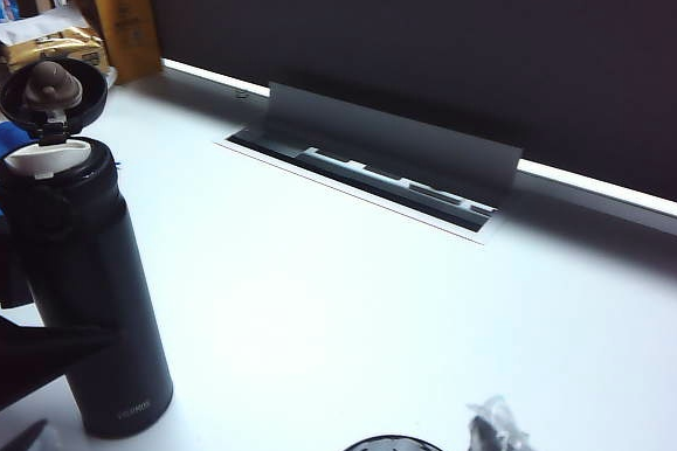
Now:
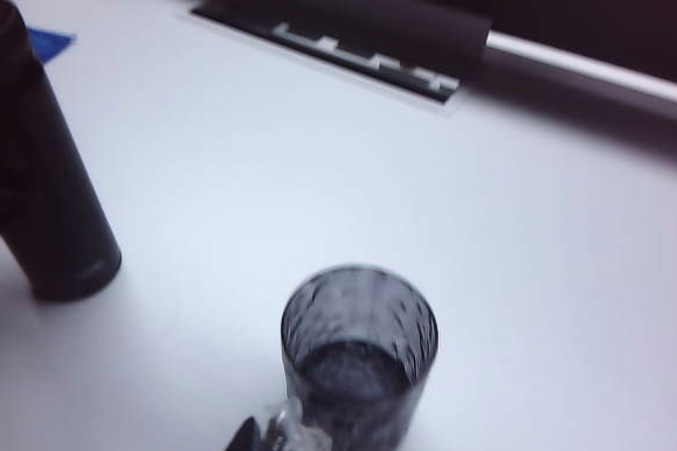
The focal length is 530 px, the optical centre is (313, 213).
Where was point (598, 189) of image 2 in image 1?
[648, 328]
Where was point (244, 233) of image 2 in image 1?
[275, 371]
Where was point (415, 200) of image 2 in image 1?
[453, 337]
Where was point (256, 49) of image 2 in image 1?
[290, 175]
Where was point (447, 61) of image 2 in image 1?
[478, 186]
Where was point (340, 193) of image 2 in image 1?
[374, 327]
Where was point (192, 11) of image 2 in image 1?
[230, 137]
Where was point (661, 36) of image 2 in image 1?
out of view
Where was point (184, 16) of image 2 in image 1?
[222, 143]
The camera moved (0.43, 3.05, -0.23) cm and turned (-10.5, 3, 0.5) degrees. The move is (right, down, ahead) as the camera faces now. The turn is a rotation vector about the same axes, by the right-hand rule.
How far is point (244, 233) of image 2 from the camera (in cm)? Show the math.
Same point in image 1: (275, 371)
Lens distortion: small
Without the rotation = (275, 371) rotated by (10.5, -3, -0.5) degrees = (250, 271)
Parallax in y = 271 - 233 = 38 px
Pixels from centre = 271 - 213 = 58 px
Depth = (focal length * move down - pixels from centre * move ahead) / parallax = (530 * 3.05 - 58 * (-0.23)) / 38 = (1616.5 - (-13.34)) / 38 = 1629.84 / 38 = 42.9 cm
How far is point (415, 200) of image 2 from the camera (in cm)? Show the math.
Same point in image 1: (453, 337)
Lens distortion: small
Without the rotation = (453, 337) rotated by (10.5, -3, -0.5) degrees = (421, 236)
Parallax in y = 236 - 200 = 36 px
Pixels from centre = 236 - 213 = 23 px
Depth = (focal length * move down - pixels from centre * move ahead) / parallax = (530 * 3.05 - 23 * (-0.23)) / 36 = (1616.5 - (-5.29)) / 36 = 1621.79 / 36 = 45.0 cm
